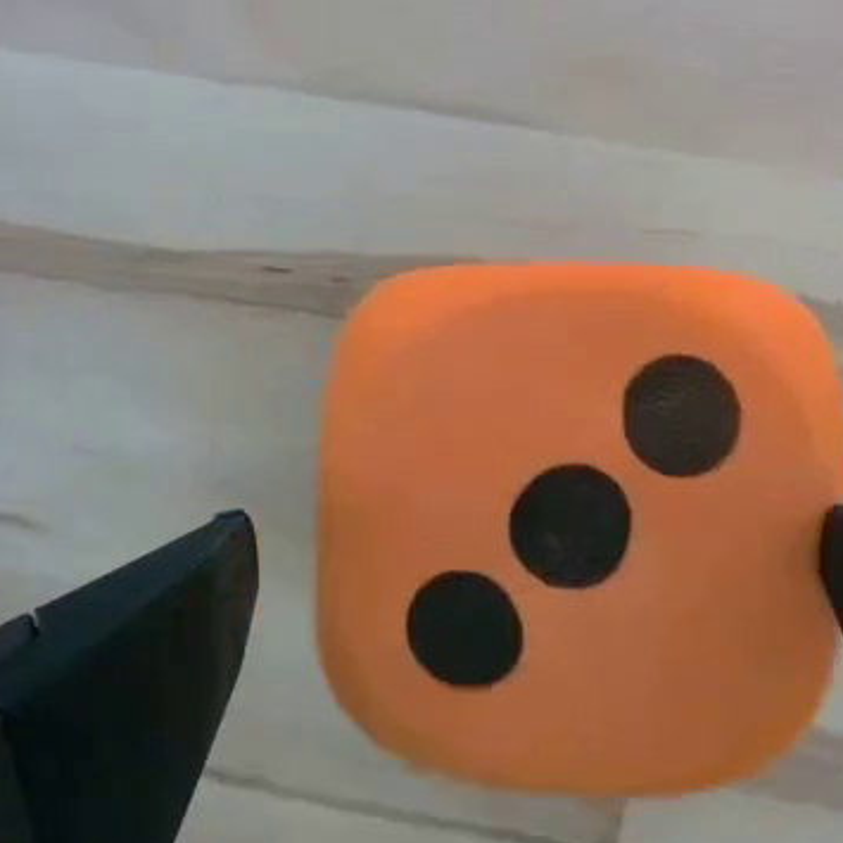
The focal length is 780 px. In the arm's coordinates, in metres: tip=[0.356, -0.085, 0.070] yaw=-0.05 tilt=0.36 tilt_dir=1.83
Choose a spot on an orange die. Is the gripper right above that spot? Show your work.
Orange die: at (590, 426)
Going straight down, the gripper lands at: (564, 552)
Gap right in the image ≈ 0.003 m
Gap up in the image ≈ 0.018 m
Image right, in the arm's axes = (cos(yaw), sin(yaw)) = (cos(-0.05), sin(-0.05)) = (0.999, -0.050)
Image up, in the arm's axes = (-sin(yaw), cos(yaw)) = (0.050, 0.999)
Move = gap right × image right + gap up × image up = 0.003 × (0.999, -0.050) + 0.018 × (0.050, 0.999) = (0.004, 0.018) m
Goal = tip + move = (0.356, -0.085) + (0.004, 0.018) = (0.360, -0.067) m
Length of the move = √(0.004² + 0.018²) = 0.018 m
Lined up (within 0.02 m)? 0.018 < 0.02, so yes
